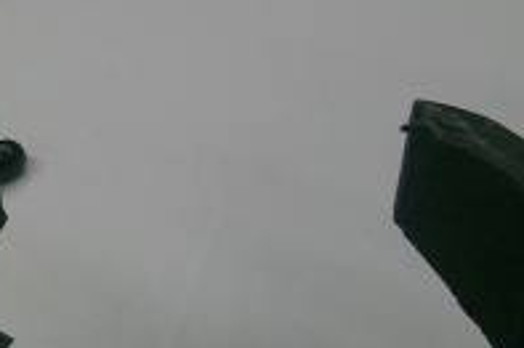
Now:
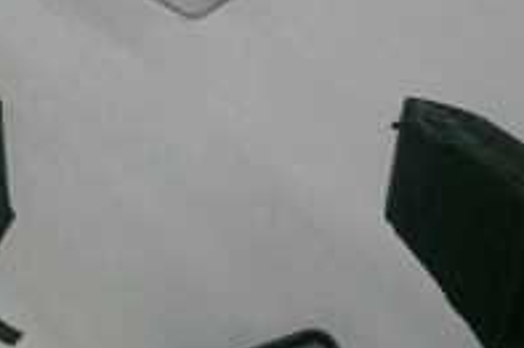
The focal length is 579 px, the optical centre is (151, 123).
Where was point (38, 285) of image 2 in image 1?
out of view
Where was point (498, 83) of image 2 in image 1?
out of view
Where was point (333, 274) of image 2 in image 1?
[37, 123]
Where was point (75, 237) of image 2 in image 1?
out of view
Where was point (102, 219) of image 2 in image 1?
out of view
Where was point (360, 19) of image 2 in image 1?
out of view
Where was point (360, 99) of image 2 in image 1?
[70, 27]
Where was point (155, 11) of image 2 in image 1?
out of view
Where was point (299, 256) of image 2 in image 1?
[13, 119]
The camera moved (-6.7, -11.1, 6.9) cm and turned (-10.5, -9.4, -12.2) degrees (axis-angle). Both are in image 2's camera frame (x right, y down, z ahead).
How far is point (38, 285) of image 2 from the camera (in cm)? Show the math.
Same point in image 1: out of view, so can't triangulate
Estimated depth ≈ 21.2 cm
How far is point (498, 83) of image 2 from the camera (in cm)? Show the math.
Same point in image 1: out of view, so can't triangulate
Estimated depth ≈ 25.8 cm
